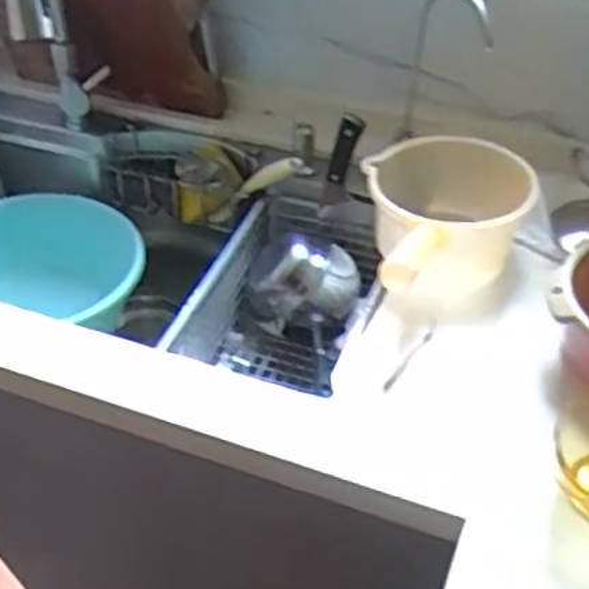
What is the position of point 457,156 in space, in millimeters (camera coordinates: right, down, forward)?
(194, -162, 995)

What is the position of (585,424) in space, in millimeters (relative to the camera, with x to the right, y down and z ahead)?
(274, 124, 755)

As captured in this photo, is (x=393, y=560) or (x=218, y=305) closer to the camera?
(x=218, y=305)

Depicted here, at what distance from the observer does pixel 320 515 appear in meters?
1.196

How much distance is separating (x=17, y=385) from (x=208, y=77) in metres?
0.609

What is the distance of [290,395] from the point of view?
0.822 m

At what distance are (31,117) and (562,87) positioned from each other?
2.592ft

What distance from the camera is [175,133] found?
1236mm

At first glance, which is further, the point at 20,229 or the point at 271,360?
the point at 20,229

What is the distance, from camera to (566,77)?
1.098 metres

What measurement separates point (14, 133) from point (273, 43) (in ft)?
1.435

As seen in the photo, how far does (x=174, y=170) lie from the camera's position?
4.025 ft

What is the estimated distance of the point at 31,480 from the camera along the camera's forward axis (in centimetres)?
130.0

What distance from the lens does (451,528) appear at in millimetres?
705

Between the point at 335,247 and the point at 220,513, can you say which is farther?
the point at 220,513

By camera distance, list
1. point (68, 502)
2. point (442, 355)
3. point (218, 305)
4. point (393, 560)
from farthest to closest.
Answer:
point (68, 502)
point (393, 560)
point (218, 305)
point (442, 355)

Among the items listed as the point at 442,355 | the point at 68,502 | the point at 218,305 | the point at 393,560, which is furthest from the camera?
the point at 68,502

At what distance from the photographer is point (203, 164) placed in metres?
1.216

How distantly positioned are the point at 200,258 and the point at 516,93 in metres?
0.549

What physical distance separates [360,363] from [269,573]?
0.539 metres

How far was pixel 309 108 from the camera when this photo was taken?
1173 millimetres

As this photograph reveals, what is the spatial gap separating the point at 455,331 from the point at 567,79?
42.3cm

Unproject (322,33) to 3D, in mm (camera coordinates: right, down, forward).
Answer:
(36, -368, 1195)
